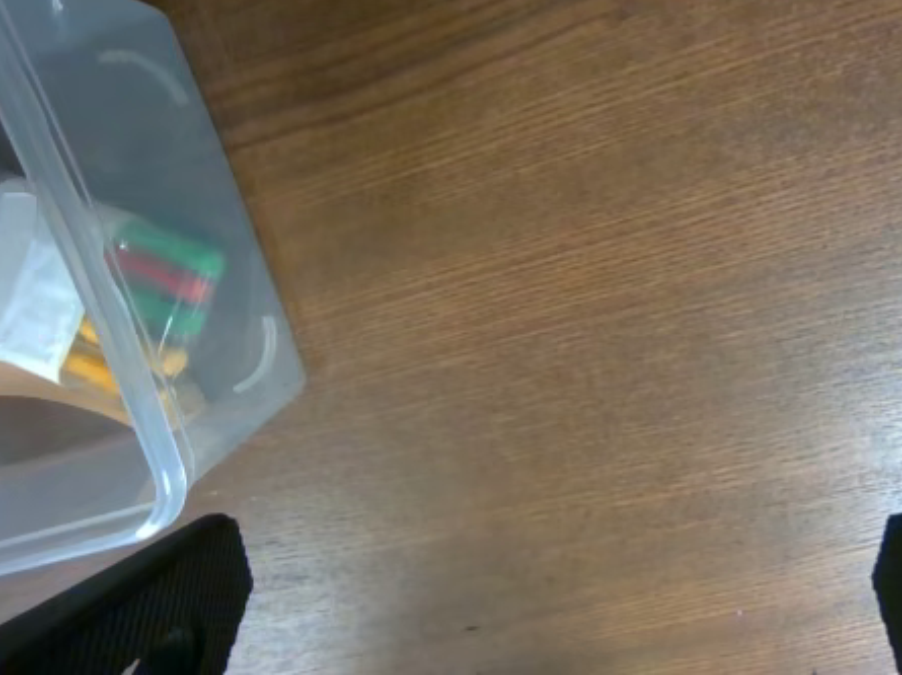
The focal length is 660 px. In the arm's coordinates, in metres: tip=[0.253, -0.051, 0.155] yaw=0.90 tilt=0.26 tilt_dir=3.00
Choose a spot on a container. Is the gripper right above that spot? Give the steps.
Container: pixel (45, 177)
Where the gripper would land: (612, 312)
Gap right in the picture: about -0.145 m
Gap up in the picture: about 0.052 m
Picture right, in the arm's axes = (cos(yaw), sin(yaw)) = (cos(0.90), sin(0.90)) = (0.622, 0.783)
Picture up, in the arm's axes = (-sin(yaw), cos(yaw)) = (-0.783, 0.622)
Move = gap right * picture right + gap up * picture up = -0.145 * (0.622, 0.783) + 0.052 * (-0.783, 0.622) = (-0.131, -0.081) m
Goal = tip + move = (0.253, -0.051) + (-0.131, -0.081) = (0.122, -0.132) m
Distance to move = sqrt((-0.131)^2 + (-0.081)^2) = 0.154 m
Lined up (within 0.02 m)? 0.154 >= 0.02, so no
